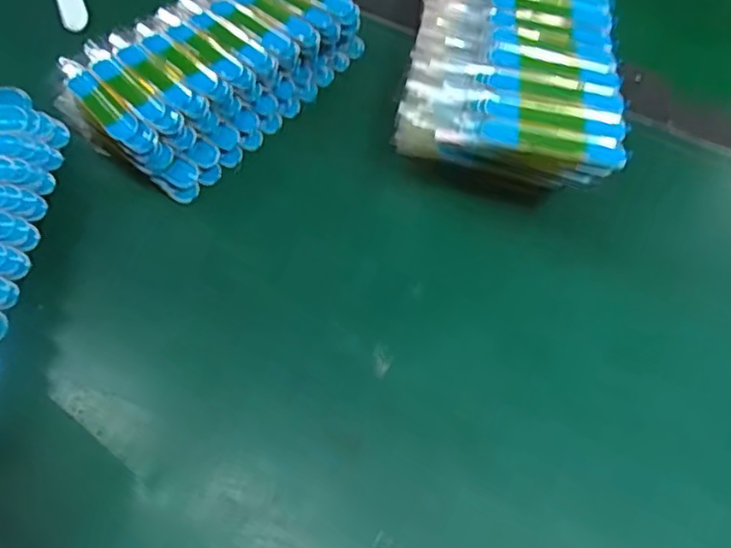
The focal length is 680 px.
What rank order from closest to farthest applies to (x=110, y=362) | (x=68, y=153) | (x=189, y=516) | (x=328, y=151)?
1. (x=189, y=516)
2. (x=110, y=362)
3. (x=68, y=153)
4. (x=328, y=151)

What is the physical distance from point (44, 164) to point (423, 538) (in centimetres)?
23.4

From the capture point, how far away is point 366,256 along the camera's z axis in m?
0.337

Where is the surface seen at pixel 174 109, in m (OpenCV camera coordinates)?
(-0.094, -0.081, 0.326)

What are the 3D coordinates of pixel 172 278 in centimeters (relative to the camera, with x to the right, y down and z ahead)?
(-9.1, 0.2, 31.6)

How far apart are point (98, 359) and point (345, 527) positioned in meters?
0.128

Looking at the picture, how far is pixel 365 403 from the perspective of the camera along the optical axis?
0.288 m

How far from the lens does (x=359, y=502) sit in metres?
0.263

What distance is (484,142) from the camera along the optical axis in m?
0.300

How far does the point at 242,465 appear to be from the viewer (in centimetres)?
26.9

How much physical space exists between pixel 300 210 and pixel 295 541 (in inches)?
6.38

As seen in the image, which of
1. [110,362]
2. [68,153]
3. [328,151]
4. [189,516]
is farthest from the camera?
[328,151]

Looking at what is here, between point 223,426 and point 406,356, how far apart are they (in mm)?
83

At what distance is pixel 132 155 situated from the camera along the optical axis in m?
0.322

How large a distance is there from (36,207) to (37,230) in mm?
13

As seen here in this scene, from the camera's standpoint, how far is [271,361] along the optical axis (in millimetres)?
301

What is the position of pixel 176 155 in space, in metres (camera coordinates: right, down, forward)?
(-0.094, -0.059, 0.330)

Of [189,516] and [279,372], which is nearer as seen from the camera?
[189,516]

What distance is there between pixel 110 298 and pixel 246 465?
0.104 metres

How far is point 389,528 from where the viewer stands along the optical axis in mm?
257

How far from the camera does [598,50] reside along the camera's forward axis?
342 millimetres

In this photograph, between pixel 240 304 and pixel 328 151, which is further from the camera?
pixel 328 151

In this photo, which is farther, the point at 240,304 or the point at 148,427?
the point at 240,304
